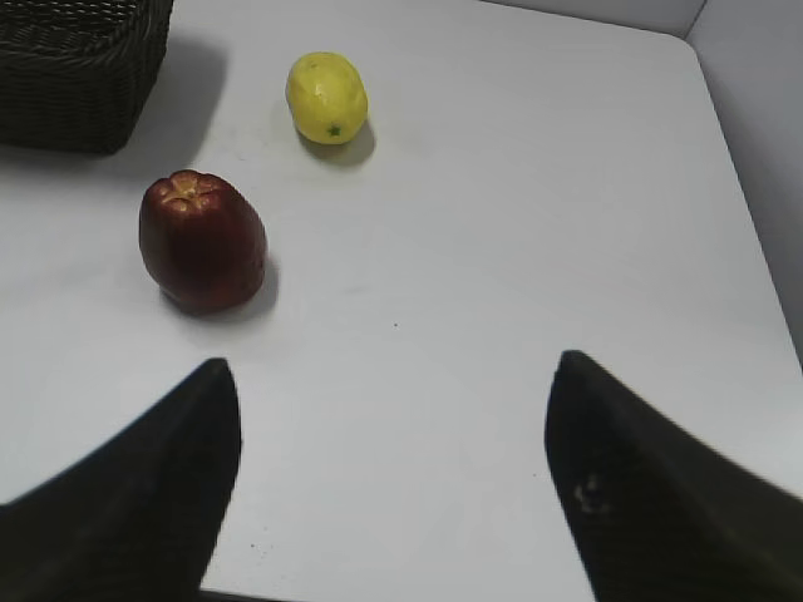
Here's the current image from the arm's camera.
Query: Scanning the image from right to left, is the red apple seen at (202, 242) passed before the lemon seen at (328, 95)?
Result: No.
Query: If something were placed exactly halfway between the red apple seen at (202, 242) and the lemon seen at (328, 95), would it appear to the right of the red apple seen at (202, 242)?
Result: Yes.
